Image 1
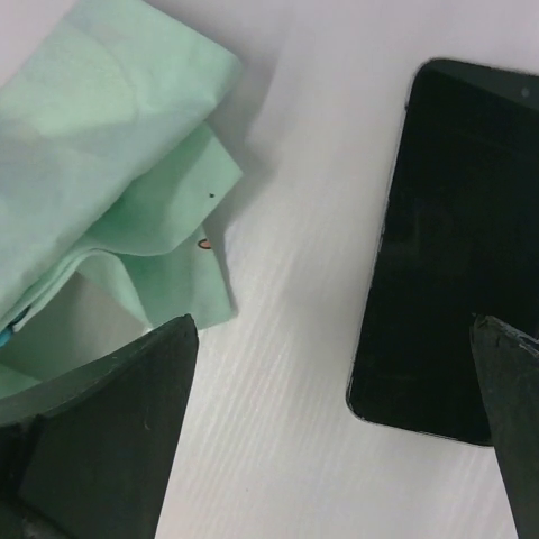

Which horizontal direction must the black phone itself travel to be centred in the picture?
left
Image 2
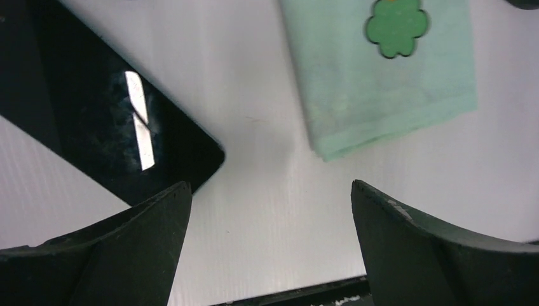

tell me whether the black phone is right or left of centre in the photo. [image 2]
left
